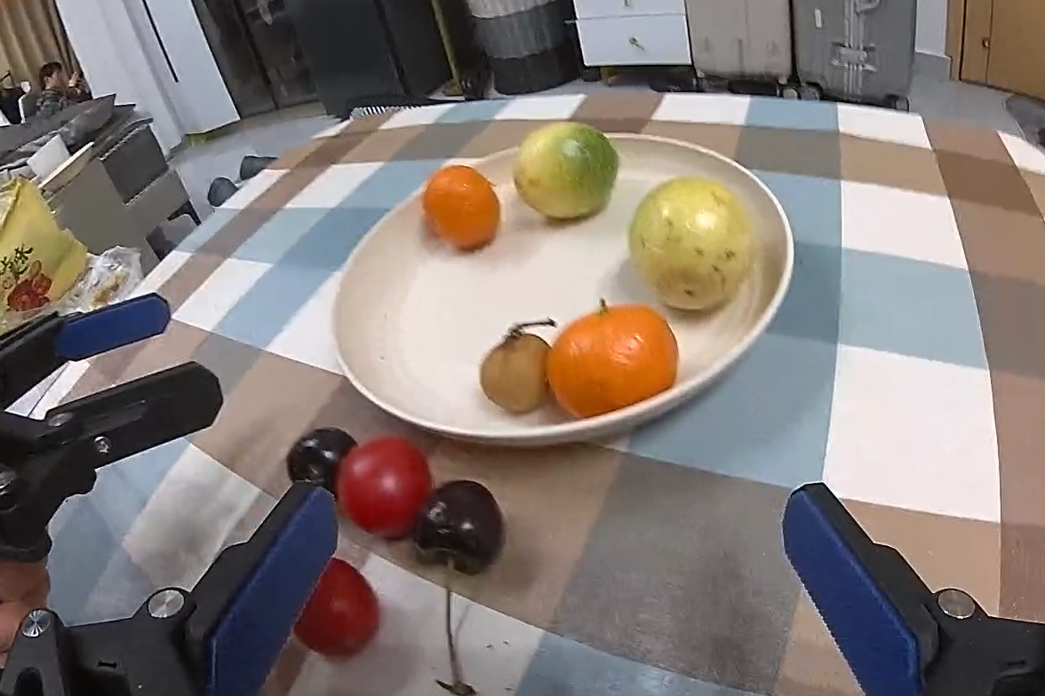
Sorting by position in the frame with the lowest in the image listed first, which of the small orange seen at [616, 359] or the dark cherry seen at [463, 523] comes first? The dark cherry
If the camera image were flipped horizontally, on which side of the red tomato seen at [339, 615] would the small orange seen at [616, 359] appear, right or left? Left
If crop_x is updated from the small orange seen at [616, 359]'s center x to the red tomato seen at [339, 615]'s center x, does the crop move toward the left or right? Left
